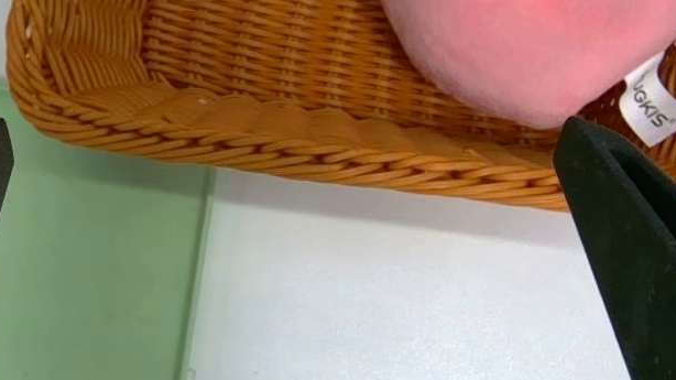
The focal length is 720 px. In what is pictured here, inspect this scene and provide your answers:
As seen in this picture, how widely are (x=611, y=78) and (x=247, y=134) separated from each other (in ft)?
0.47

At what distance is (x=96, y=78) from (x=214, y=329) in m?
0.14

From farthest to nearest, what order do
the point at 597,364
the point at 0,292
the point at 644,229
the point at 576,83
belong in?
the point at 597,364
the point at 0,292
the point at 576,83
the point at 644,229

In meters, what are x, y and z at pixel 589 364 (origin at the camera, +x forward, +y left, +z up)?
(0.367, -0.118, -0.083)

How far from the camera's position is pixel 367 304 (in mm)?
359

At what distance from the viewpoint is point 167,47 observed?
1.136 ft

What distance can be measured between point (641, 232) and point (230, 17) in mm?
284

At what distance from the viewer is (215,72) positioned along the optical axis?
0.35 metres

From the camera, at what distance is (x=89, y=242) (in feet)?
1.14

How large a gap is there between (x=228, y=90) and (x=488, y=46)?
0.416 feet

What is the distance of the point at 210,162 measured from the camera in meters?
0.27

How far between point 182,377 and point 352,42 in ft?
0.60

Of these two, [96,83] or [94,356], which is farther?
[94,356]

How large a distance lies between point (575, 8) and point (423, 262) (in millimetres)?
141

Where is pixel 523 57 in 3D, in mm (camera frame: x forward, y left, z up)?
(288, -70, 51)

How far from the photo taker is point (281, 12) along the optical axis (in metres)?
0.36

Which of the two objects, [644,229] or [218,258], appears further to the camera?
[218,258]

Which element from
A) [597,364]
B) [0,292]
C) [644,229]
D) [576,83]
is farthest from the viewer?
[597,364]

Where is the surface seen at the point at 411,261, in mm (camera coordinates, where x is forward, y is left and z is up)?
(364, -34, -35)

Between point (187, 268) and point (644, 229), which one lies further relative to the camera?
point (187, 268)

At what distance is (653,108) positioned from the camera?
31.8cm

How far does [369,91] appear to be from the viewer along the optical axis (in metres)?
0.36

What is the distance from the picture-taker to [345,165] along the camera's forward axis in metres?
0.28
